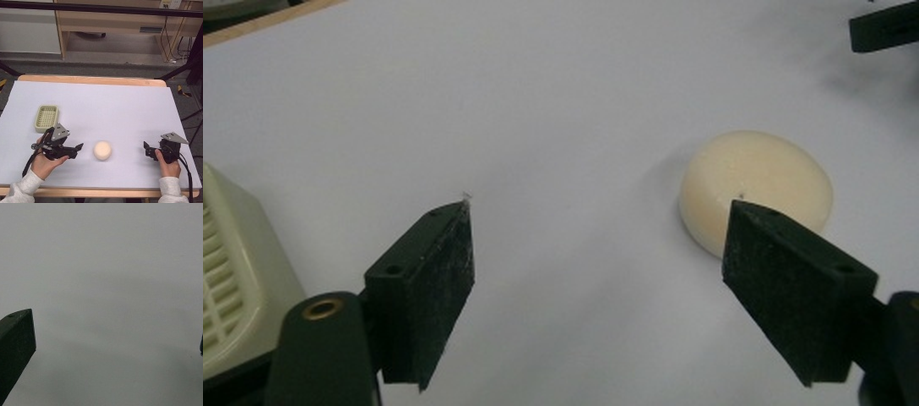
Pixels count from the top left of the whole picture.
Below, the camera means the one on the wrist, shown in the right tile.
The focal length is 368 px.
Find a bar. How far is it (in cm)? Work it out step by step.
Position in the image: (757, 192)
Edge pixels: (678, 206), (824, 170)
Apparent span = sqrt((824 - 678)**2 + (206 - 170)**2) = 150 px
Real span ~ 7.0 cm
Depth = focal length * real span / apparent span = 368 * 7.0 / 150 = 17.2 cm
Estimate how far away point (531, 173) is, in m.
0.216
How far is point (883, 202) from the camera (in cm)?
20.5
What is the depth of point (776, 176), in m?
0.171
